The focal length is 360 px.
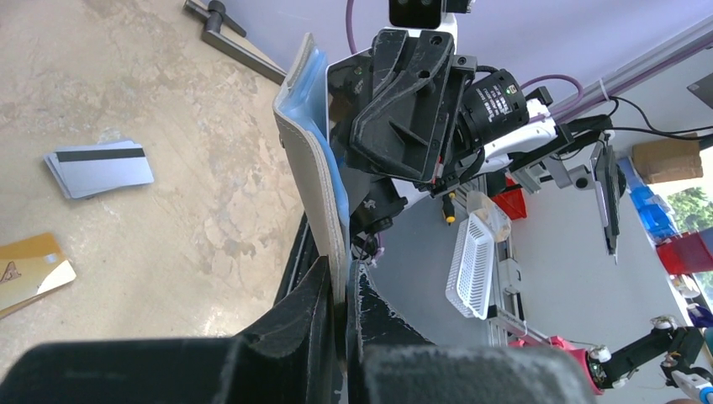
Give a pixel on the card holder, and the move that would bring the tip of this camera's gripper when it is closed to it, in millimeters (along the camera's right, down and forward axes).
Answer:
(315, 161), offset (-8, -39, -24)

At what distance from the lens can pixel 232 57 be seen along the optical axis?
2.128 feet

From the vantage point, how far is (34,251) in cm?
34.1

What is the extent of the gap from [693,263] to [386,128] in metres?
2.80

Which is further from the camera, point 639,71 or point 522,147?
point 639,71

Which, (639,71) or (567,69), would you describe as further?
(567,69)

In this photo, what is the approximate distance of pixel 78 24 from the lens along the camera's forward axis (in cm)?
47.8

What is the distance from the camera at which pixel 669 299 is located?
2097 mm

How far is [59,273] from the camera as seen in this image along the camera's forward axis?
1.137 ft

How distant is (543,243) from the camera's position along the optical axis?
9.180ft

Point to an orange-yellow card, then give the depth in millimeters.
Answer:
[29, 265], 335 millimeters

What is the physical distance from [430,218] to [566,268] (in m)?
2.19

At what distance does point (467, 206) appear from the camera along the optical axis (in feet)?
3.26

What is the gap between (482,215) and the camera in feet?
3.16

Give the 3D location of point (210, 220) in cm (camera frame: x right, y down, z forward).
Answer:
(-20.7, 2.1, 49.1)

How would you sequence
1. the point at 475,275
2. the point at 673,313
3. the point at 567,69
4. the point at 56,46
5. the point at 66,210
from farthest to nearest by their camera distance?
the point at 673,313 > the point at 475,275 > the point at 567,69 > the point at 56,46 > the point at 66,210

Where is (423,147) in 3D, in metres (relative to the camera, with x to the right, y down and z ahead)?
(0.041, -0.038, 0.242)

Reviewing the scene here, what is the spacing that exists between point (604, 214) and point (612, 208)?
1.6 cm

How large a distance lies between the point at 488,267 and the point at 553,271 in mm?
2110
